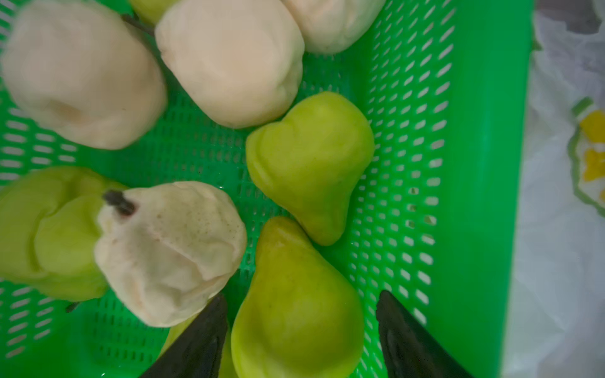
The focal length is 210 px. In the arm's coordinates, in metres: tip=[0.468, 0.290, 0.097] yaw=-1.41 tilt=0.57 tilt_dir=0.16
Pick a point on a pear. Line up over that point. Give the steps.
Pear: pixel (297, 336)
Spot straight below the gripper: (300, 305)
Error right in the picture ≈ -0.002 m
Error up in the picture ≈ -0.010 m
Picture right, in the arm's axes = (cos(yaw), sin(yaw)) = (cos(-1.41), sin(-1.41)) = (0.160, -0.987)
Picture up, in the arm's axes = (-sin(yaw), cos(yaw)) = (0.987, 0.160)
Move = error right × picture right + error up × picture up = -0.002 × (0.160, -0.987) + (-0.010) × (0.987, 0.160) = (-0.010, 0.000) m
Target = tip + move = (0.468, 0.290) + (-0.010, 0.000) = (0.458, 0.290) m
Distance to move = √((-0.010)² + 0.000²) = 0.010 m
Lined up before the move (within 0.02 m)? 0.010 < 0.02, so yes
